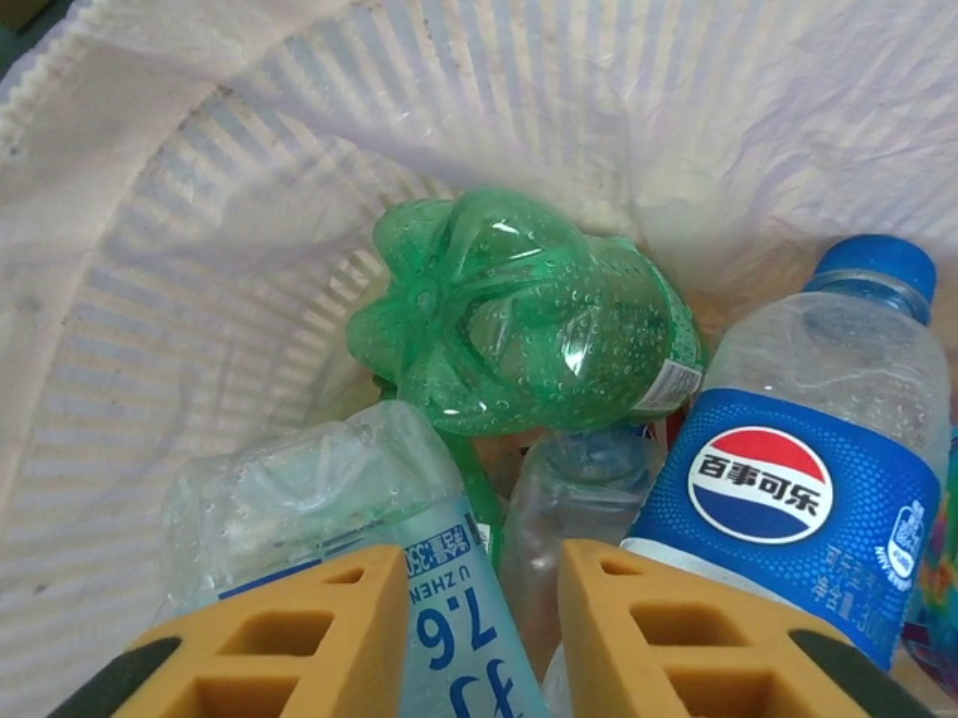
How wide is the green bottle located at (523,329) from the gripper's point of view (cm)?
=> 5.4
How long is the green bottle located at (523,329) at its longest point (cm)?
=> 9.2
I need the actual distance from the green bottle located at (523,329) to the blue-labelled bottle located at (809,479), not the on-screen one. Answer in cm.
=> 6.4
